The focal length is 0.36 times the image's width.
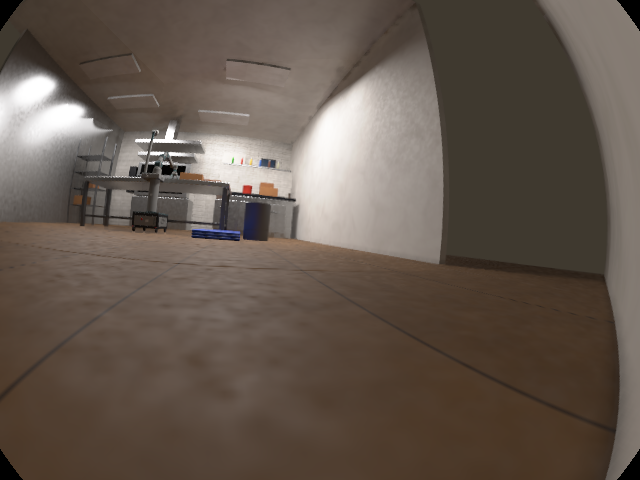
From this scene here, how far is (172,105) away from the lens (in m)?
4.326

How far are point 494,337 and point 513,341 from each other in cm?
3.8

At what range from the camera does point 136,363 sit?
0.165m

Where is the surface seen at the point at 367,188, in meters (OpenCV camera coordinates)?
(0.588, -0.637, 2.760)

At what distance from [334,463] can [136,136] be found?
29.170 ft

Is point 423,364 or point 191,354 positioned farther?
point 423,364

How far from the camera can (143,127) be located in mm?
5224

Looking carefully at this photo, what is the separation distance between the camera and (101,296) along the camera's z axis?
0.971 feet

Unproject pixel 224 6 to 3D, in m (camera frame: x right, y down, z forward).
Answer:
(-1.301, -3.182, 1.769)

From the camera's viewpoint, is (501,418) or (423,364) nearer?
(501,418)

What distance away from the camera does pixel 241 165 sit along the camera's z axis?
231.35 inches

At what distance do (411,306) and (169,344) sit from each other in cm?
49.3

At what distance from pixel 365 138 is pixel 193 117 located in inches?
204.00

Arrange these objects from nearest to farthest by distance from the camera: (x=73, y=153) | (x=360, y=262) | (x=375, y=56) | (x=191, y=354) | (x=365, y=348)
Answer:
1. (x=191, y=354)
2. (x=365, y=348)
3. (x=360, y=262)
4. (x=375, y=56)
5. (x=73, y=153)

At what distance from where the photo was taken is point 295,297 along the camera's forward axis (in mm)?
529

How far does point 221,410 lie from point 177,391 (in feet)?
0.158

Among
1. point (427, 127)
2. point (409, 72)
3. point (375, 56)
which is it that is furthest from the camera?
point (375, 56)

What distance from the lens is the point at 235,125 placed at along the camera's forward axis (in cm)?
587.9

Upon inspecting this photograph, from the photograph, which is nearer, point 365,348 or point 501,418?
point 501,418

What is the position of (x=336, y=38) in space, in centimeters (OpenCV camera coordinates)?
(25.2, -307.3, 256.0)

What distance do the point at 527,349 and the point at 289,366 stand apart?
1.191 feet

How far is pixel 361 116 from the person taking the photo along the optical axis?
2956mm

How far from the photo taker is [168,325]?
275 millimetres
